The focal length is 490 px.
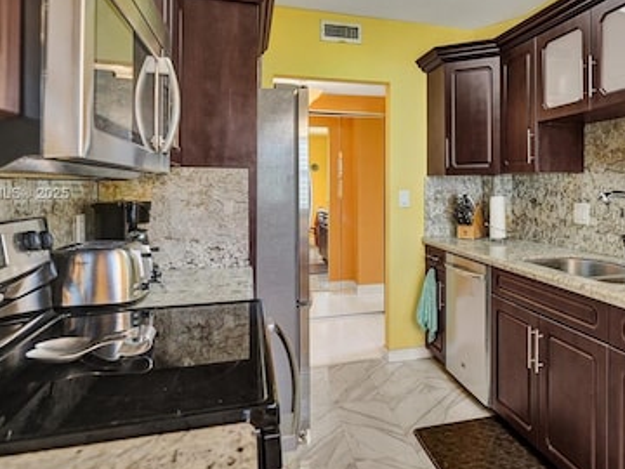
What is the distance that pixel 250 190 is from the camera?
2.39 meters

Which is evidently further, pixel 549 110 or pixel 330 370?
pixel 330 370

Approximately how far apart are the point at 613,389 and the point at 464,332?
132cm

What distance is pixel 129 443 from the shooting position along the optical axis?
82cm

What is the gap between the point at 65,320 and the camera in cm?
149

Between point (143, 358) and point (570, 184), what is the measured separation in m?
2.64

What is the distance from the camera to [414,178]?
143 inches

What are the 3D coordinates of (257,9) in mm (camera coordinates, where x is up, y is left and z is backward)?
(1027, 236, -2234)

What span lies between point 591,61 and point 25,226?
235cm

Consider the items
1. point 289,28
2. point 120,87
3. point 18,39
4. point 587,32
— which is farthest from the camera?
point 289,28

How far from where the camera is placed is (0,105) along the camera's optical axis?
670mm

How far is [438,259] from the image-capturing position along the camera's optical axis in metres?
3.36

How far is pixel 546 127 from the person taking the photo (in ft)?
8.76

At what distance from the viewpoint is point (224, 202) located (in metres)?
2.37

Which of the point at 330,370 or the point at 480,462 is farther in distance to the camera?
the point at 330,370

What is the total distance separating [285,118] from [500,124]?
1516mm

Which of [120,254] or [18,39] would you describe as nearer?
[18,39]

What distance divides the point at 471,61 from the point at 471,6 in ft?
1.31

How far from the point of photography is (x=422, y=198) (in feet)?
12.0

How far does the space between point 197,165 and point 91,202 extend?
1.42 ft

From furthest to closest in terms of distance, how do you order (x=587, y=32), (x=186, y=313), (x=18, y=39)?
(x=587, y=32), (x=186, y=313), (x=18, y=39)

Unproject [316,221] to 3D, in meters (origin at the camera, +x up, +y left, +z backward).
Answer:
(0.22, -0.12, -7.79)

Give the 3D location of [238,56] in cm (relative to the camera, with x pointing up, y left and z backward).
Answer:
(81, 32, -224)
